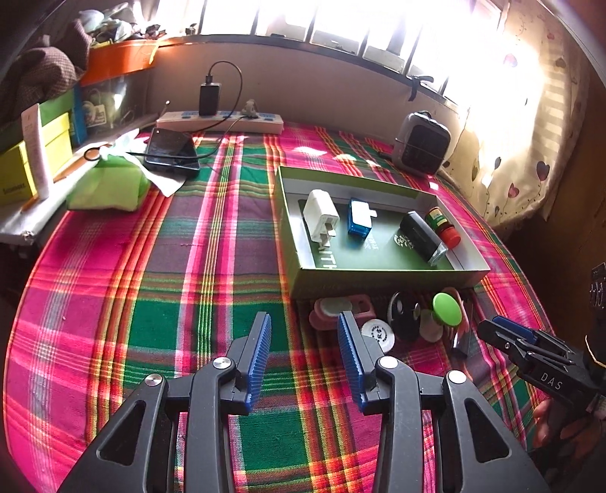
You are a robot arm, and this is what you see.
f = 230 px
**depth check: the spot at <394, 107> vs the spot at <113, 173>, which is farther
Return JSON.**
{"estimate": "spot at <394, 107>"}

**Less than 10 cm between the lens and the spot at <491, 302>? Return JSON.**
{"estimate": false}

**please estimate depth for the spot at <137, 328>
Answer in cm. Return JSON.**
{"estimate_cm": 12.7}

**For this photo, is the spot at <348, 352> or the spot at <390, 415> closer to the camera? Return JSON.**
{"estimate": "spot at <390, 415>"}

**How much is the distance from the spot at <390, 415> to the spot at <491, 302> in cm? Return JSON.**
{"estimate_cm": 28.7}

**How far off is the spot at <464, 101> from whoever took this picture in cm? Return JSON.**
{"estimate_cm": 47.1}

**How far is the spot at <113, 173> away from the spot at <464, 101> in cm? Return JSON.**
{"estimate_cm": 85.9}

